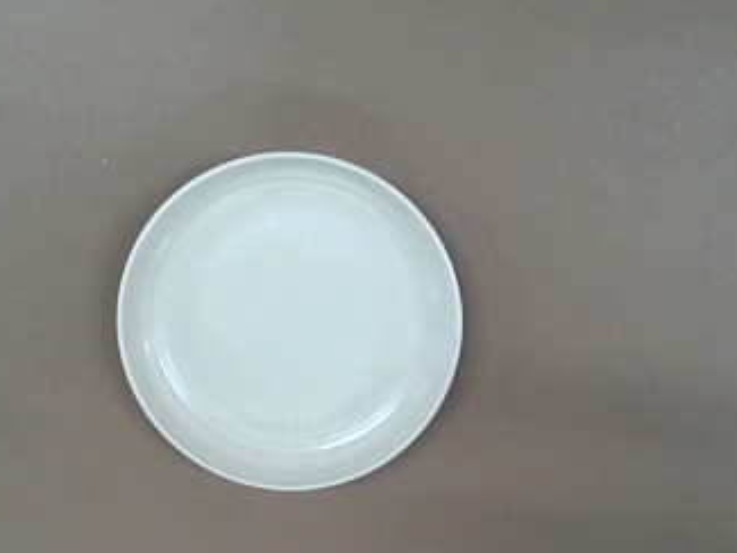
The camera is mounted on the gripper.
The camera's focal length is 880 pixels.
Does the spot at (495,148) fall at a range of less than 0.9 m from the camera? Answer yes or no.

yes

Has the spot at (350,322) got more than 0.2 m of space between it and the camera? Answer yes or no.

yes

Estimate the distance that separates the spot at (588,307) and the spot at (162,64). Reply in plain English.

~0.284 m

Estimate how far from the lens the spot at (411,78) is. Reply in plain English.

It's roughly 0.511 m from the lens.

